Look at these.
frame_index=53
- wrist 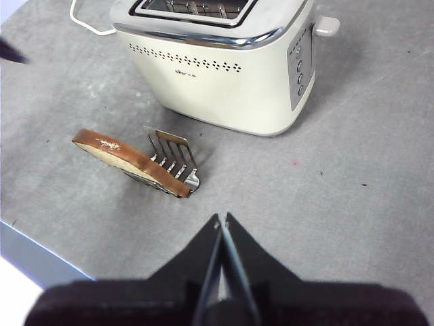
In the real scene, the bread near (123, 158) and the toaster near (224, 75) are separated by 151 millimeters, point to point.
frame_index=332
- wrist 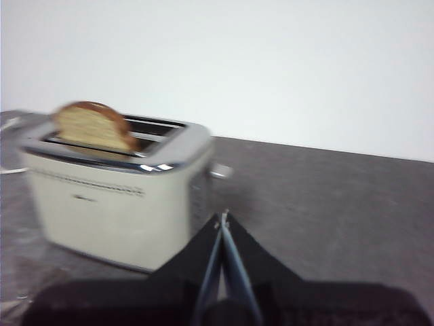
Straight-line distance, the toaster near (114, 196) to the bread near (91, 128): 90 millimeters.
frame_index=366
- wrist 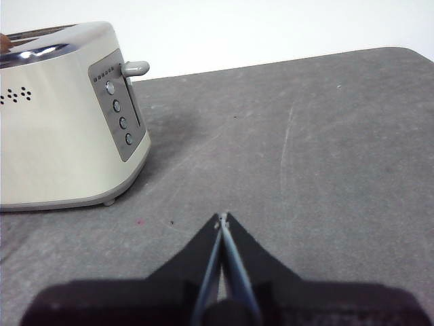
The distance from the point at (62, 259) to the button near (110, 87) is 183 millimeters.
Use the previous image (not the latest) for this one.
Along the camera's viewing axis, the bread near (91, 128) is 382 millimeters out.
